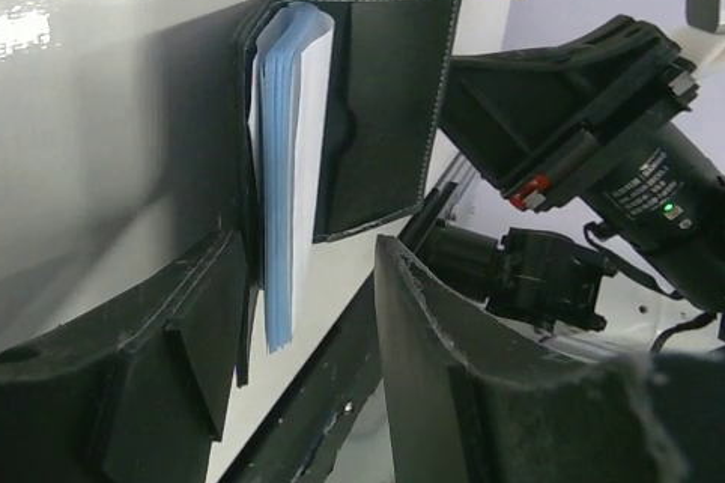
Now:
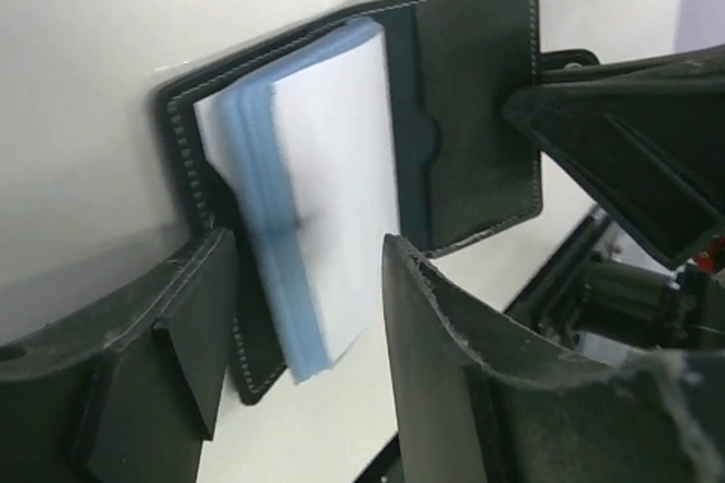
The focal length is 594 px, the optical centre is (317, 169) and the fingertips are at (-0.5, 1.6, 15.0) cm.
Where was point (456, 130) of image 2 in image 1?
[369, 127]
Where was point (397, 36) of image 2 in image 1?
[337, 32]
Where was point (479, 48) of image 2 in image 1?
[401, 55]
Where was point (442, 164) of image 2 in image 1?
[352, 157]
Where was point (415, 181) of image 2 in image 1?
[326, 168]
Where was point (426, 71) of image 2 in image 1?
[353, 68]
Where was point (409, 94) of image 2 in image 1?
[336, 86]
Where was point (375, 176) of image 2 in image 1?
[314, 164]
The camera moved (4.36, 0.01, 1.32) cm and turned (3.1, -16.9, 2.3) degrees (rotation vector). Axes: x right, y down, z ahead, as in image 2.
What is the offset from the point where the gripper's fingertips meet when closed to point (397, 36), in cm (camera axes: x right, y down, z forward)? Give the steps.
Same point in image 1: (337, 32)
Lens distortion: small
Corrected for the turn = (337, 32) rotated by (-3.1, 16.9, -2.3) degrees = (513, 55)
Shift in x = 513 - 397 = 116 px
Pixels from centre = 513 - 317 = 196 px
Depth = (focal length * move right - pixels from centre * move ahead) / shift = (594 * 4.36 - 196 * 1.32) / 116 = (2589.84 - 258.72) / 116 = 2331.12 / 116 = 20.1 cm
Right of the camera = (x - centre x) * depth / focal length = (397 - 317) * 20.1 / 594 = 2.7 cm
Down from the camera = (y - centre y) * depth / focal length = (36 - 169) * 20.1 / 594 = -4.5 cm
From the fingertips = (right, down, depth) - fingertips = (2.7, -4.5, 20.1) - (-0.5, 1.6, 15.0) = (3.2, -6.1, 5.1) cm
Is that point where the fingertips would close? no
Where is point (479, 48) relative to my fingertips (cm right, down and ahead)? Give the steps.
Same point in image 1: (401, 55)
Lens distortion: small
Corrected for the turn = (401, 55) rotated by (-3.1, 16.9, -2.3) degrees = (587, 72)
Shift in x = 587 - 479 = 108 px
Pixels from centre = 587 - 317 = 270 px
Depth = (focal length * move right - pixels from centre * move ahead) / shift = (594 * 4.36 - 270 * 1.32) / 108 = (2589.84 - 356.4) / 108 = 2233.44 / 108 = 20.7 cm
Right of the camera = (x - centre x) * depth / focal length = (479 - 317) * 20.7 / 594 = 5.6 cm
Down from the camera = (y - centre y) * depth / focal length = (48 - 169) * 20.7 / 594 = -4.2 cm
From the fingertips = (right, down, depth) - fingertips = (5.6, -4.2, 20.7) - (-0.5, 1.6, 15.0) = (6.1, -5.8, 5.7) cm
Is that point where the fingertips would close? no
